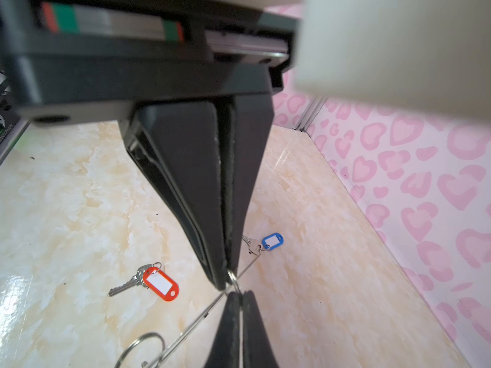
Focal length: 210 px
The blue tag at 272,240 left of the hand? no
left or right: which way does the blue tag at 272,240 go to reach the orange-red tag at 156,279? left
